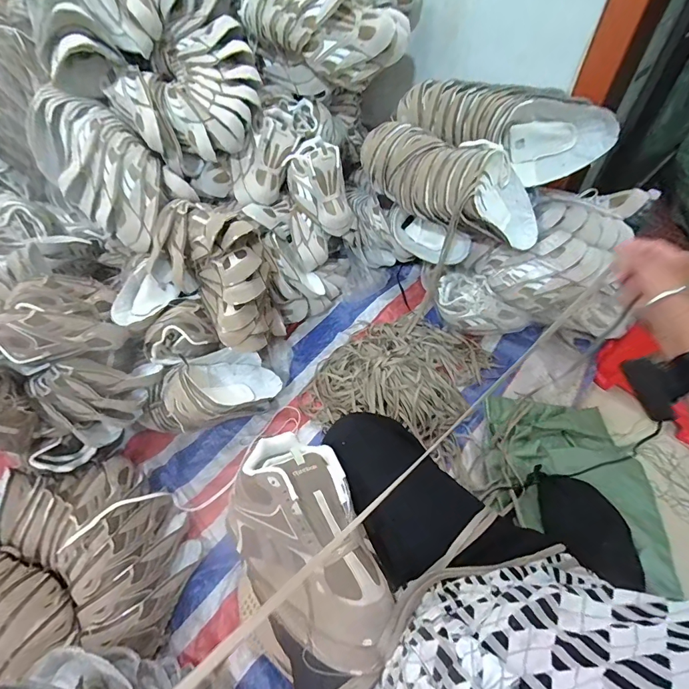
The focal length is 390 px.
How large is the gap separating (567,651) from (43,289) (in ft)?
3.20

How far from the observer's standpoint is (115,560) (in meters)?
0.71

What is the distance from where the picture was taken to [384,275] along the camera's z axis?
1.21 metres

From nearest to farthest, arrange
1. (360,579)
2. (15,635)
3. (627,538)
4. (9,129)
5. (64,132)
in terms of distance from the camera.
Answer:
(360,579) < (15,635) < (627,538) < (64,132) < (9,129)

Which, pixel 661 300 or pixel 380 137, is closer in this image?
pixel 661 300

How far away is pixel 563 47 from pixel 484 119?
10.77 inches

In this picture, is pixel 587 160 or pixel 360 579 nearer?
pixel 360 579

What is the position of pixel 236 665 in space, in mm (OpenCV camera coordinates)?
(-194, 574, 688)

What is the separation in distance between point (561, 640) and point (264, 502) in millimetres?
296

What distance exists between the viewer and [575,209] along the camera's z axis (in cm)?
96.6

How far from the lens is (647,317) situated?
447 mm

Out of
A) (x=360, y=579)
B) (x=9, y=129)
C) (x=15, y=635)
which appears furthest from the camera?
(x=9, y=129)

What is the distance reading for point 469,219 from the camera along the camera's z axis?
0.86 metres

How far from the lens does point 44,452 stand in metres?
0.84

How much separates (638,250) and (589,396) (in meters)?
0.65

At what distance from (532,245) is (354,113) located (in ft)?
2.32

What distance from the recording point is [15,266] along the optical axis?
2.840 feet

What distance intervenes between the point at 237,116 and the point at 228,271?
1.202 ft

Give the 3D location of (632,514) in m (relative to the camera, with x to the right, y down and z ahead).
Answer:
(0.595, 0.351, 0.796)

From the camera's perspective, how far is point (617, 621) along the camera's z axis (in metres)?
0.25

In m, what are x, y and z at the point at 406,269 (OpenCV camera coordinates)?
(0.207, -0.250, 1.281)

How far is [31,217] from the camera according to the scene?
1.16 meters

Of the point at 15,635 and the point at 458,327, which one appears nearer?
the point at 15,635
